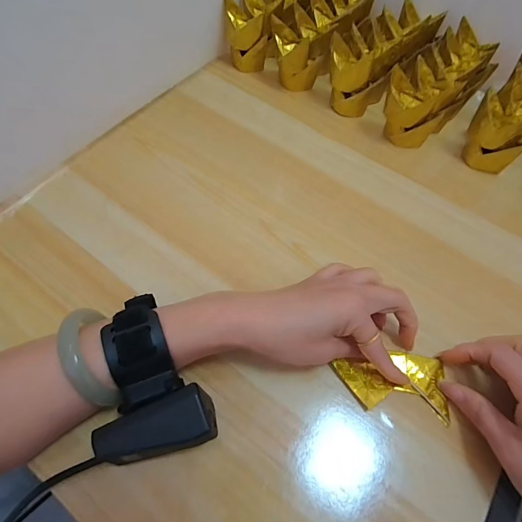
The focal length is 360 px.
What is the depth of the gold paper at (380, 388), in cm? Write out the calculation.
Edge pixels: (330, 364), (450, 422)
True size ≈ 10.0 cm
Size in pixels = √((450 - 330)² + (422 - 364)²) = 133 px
Depth = focal length · true size / size in pixels = 360 · 10.0 / 133 = 27.1 cm
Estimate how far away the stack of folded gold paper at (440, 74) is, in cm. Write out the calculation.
Edge pixels: (395, 145), (498, 43)
True size ≈ 16.7 cm
Size in pixels = √((498 - 395)² + (145 - 43)²) = 145 px
Depth = focal length · true size / size in pixels = 360 · 16.7 / 145 = 41.5 cm
